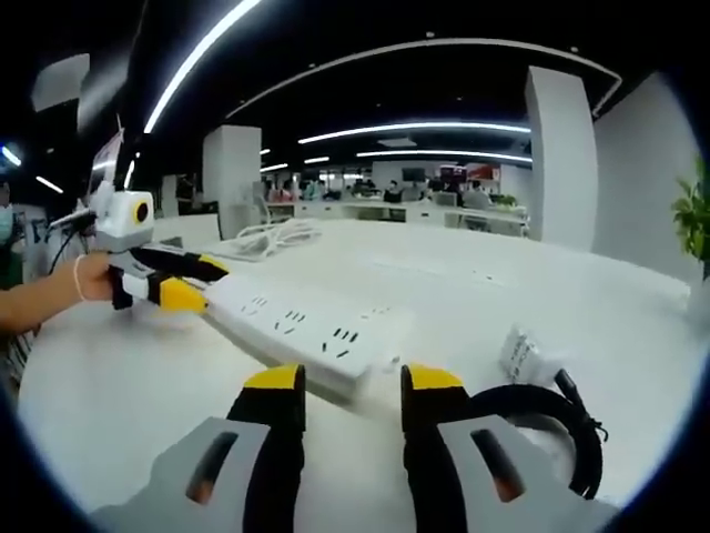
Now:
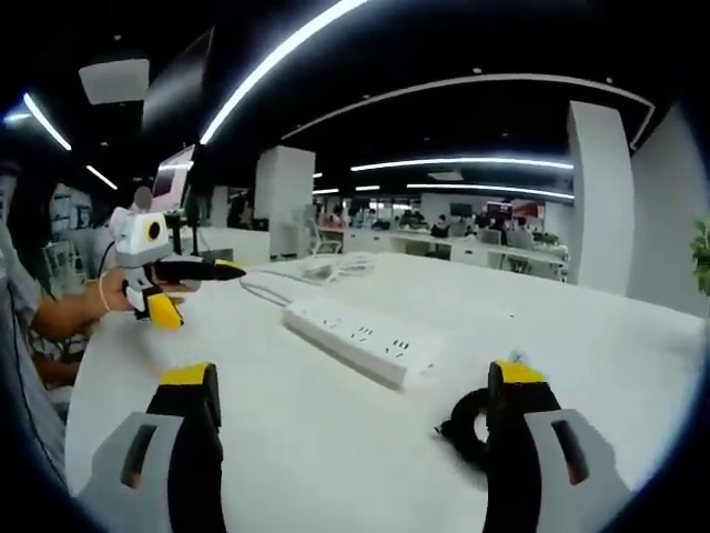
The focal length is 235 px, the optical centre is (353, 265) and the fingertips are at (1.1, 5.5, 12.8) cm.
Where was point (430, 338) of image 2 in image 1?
[391, 318]
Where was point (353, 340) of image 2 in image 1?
[276, 332]
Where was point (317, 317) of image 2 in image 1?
[237, 302]
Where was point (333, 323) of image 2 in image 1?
[253, 309]
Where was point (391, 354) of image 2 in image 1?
[330, 353]
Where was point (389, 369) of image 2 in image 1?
[329, 376]
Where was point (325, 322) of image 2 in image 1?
[244, 309]
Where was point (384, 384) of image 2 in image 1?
[325, 398]
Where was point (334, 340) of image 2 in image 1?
[250, 332]
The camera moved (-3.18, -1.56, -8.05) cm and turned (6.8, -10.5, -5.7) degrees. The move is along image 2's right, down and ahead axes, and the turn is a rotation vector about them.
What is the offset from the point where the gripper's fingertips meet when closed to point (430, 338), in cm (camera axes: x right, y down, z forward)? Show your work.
Match in image 1: (391, 318)
Lens distortion: too large to triangulate
Depth by eye: about 24.2 cm
Right of the camera: about 8.6 cm
Down from the camera: about 8.1 cm
From the fingertips = (right, down, depth) - fingertips = (8.6, 8.1, 24.2) - (1.1, 5.5, 12.8) = (7.5, 2.6, 11.4) cm
Between the fingers? no
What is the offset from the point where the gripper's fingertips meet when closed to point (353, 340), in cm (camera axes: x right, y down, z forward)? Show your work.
Match in image 1: (276, 332)
Lens distortion: too large to triangulate
Depth by eye: about 23.9 cm
Right of the camera: about 0.0 cm
Down from the camera: about 7.9 cm
From the fingertips = (right, down, depth) - fingertips = (0.0, 7.9, 23.9) - (1.1, 5.5, 12.8) = (-1.1, 2.4, 11.1) cm
Between the fingers? no
